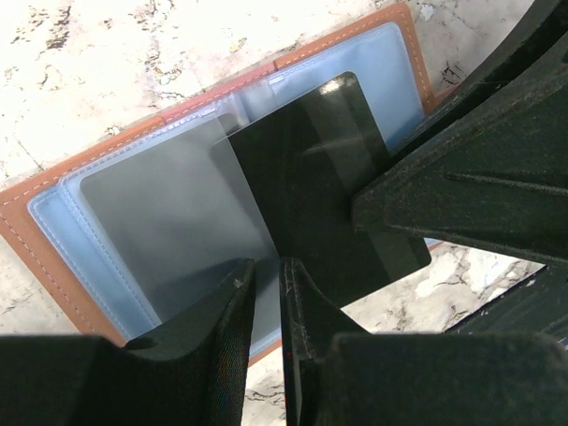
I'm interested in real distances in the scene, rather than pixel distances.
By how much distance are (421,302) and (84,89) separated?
17.1 cm

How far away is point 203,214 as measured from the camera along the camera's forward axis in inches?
5.56

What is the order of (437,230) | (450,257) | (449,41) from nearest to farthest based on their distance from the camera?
(437,230)
(449,41)
(450,257)

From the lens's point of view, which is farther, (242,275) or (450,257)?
(450,257)

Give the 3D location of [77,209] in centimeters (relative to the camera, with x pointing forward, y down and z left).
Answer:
(12.5, -0.1, 6.4)

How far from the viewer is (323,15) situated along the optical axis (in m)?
0.146

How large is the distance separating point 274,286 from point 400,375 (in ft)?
0.424

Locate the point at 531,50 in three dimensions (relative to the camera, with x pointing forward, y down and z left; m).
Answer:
(0.120, -0.049, -0.074)

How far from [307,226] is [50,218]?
0.280ft

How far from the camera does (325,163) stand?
0.482 feet

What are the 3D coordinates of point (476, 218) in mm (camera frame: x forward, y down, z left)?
(133, 2, -64)

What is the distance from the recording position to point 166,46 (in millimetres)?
130

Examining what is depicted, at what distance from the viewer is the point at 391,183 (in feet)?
0.437

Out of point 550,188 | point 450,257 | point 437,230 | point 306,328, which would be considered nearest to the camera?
point 306,328

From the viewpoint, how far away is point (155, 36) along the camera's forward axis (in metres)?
0.128

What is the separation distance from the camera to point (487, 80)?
127mm

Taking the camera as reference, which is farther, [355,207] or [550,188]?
[355,207]

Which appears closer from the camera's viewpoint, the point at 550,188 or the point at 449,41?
the point at 550,188

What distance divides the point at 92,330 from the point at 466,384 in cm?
14.0

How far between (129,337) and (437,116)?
0.131 m

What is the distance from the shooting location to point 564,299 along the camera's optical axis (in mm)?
243

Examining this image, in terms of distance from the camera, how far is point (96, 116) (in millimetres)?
128

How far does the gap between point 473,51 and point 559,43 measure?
0.073 m
